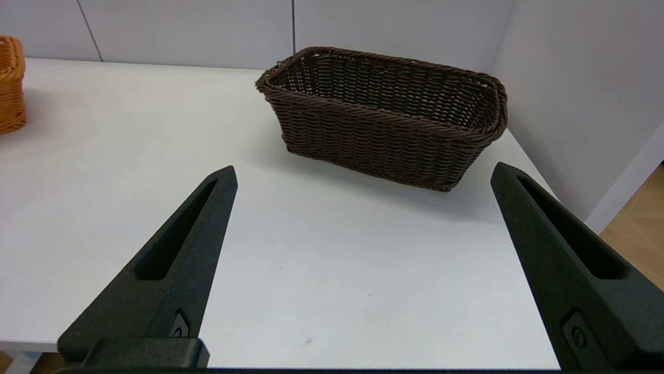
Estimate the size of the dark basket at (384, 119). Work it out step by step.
True span ≈ 26.0 cm
Edge pixels: (261, 93), (497, 139)
Apparent span = √((497 − 261)² + (139 − 93)²) = 240 px
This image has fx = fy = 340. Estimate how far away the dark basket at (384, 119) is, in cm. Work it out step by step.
Depth = focal length × true span / apparent span = 340 × 26.0 / 240 = 36.8 cm
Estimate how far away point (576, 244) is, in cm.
8.8
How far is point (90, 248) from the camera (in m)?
0.324
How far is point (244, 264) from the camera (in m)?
0.316
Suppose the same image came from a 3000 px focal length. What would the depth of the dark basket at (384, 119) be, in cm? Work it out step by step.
Depth = focal length × true span / apparent span = 3000 × 26.0 / 240 = 325.0 cm
